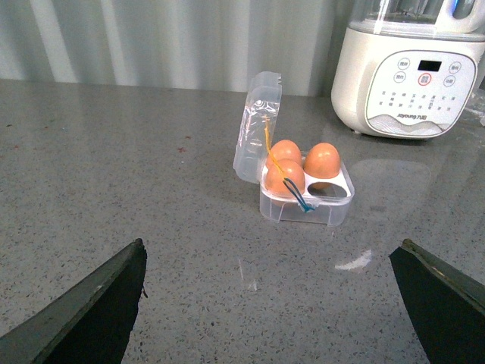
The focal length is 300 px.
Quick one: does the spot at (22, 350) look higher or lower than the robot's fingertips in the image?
The spot at (22, 350) is lower in the image.
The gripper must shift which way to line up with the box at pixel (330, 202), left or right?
For the box at pixel (330, 202), it's right.
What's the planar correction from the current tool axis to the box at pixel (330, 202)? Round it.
To center the box at pixel (330, 202) on the tool axis, the gripper moves 0.08 m to the right and 0.10 m down.
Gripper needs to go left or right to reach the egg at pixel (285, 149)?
Going by the photo, right.
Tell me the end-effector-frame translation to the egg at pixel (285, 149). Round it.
The gripper should go 0.04 m to the right, 0.07 m down and 0.24 m forward.
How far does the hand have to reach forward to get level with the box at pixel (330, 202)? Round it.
Something like 0.18 m.
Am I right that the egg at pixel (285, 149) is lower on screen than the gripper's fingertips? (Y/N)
N.
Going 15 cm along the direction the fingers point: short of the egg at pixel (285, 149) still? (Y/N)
Y
